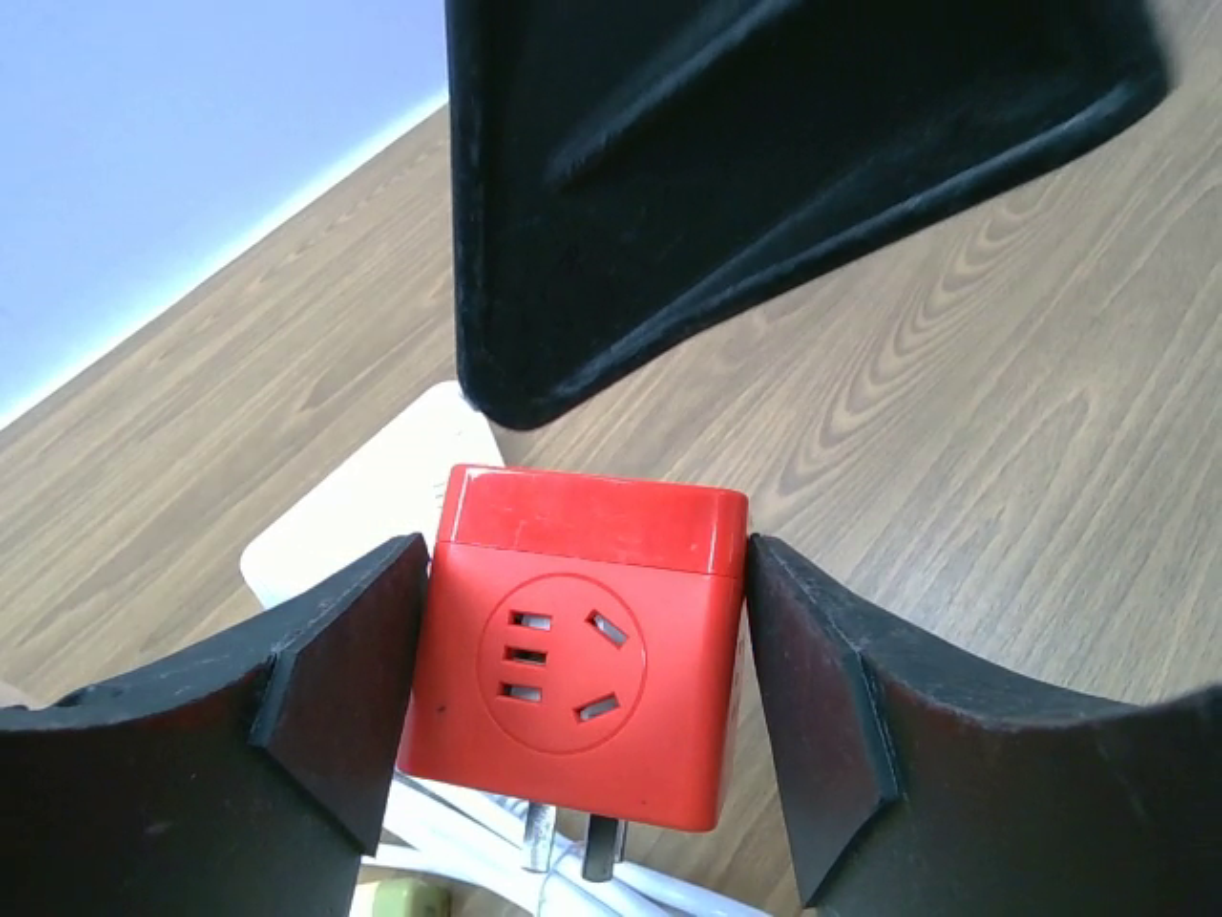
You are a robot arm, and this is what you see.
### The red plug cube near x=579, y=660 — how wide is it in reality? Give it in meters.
About 0.056 m across.

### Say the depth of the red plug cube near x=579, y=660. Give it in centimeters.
Depth: 12.8 cm.

